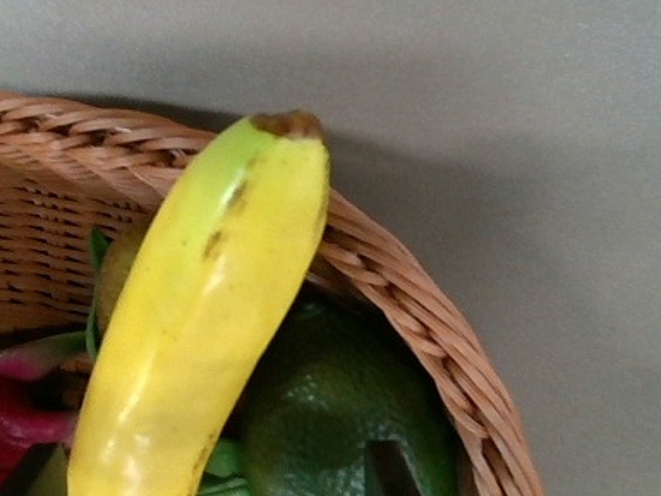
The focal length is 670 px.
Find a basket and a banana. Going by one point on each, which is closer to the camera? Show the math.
Basket: at (11, 174), depth ~ 26.4 cm
Banana: at (232, 237), depth ~ 14.5 cm
Depths: 14.5 < 26.4
Answer: banana
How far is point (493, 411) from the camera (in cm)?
16.8
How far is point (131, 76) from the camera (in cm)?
25.6
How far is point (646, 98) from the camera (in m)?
0.201
